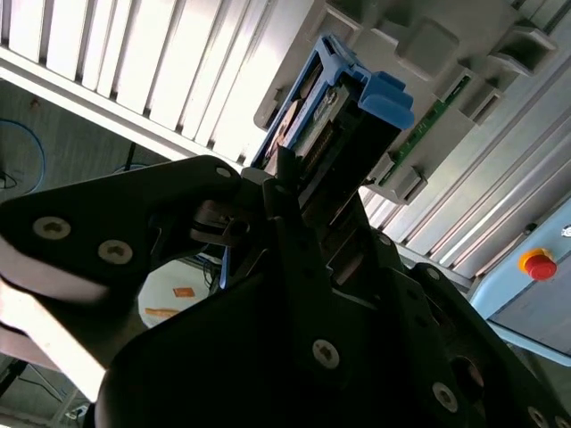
Q: How far does the disk near (344, 115) lie from the point of view of this shot, in centimetres? A rough figure will do.
A: 13 cm.
Q: From the camera, how far is point (86, 135), in centimetres? A rough figure will do.
A: 132 cm.
Q: Which one's further back, point (45, 349) or point (418, 230)?
A: Point (418, 230).
